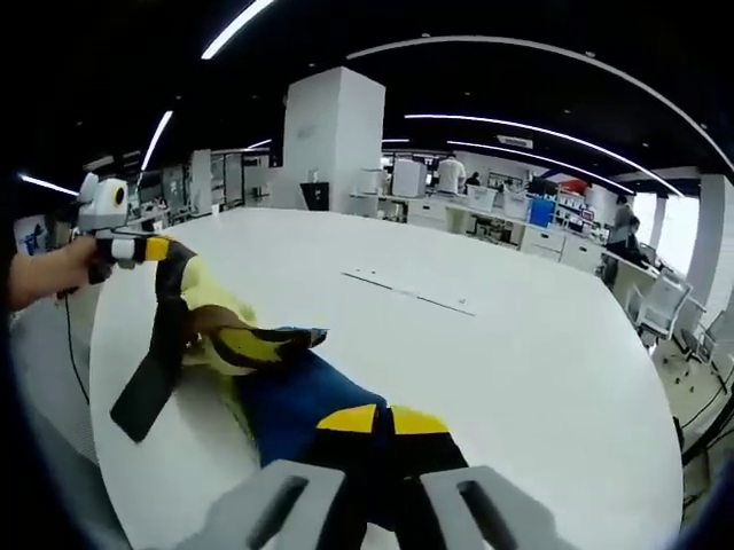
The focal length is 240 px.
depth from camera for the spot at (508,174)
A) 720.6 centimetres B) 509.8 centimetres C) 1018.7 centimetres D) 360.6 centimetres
B
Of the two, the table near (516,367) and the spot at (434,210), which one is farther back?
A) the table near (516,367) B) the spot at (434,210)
B
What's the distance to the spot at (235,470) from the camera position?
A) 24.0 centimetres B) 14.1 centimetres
B
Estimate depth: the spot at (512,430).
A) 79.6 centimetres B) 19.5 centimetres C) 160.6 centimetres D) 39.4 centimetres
B
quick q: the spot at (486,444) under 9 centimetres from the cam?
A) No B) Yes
A
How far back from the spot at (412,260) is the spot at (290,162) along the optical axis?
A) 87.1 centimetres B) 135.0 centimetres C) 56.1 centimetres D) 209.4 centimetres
D
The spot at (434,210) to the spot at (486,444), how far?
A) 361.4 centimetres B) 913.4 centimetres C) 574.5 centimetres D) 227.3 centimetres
D
